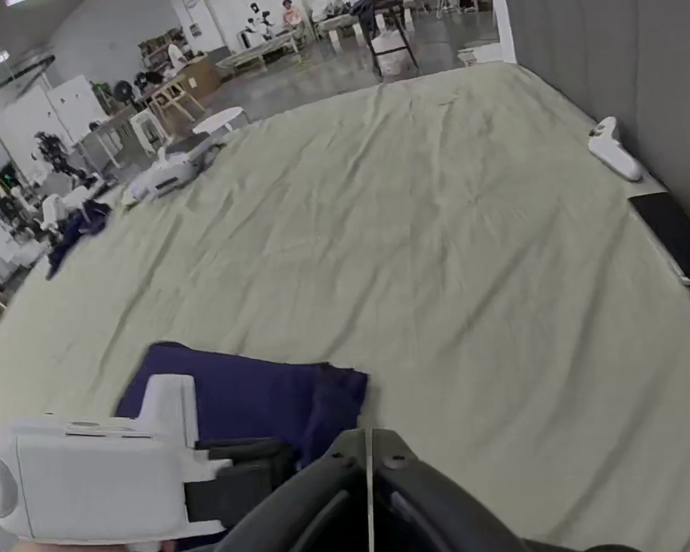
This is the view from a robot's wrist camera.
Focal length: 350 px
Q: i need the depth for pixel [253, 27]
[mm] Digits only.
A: 5666
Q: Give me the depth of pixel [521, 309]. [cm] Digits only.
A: 30.0
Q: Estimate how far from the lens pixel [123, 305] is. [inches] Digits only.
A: 22.0
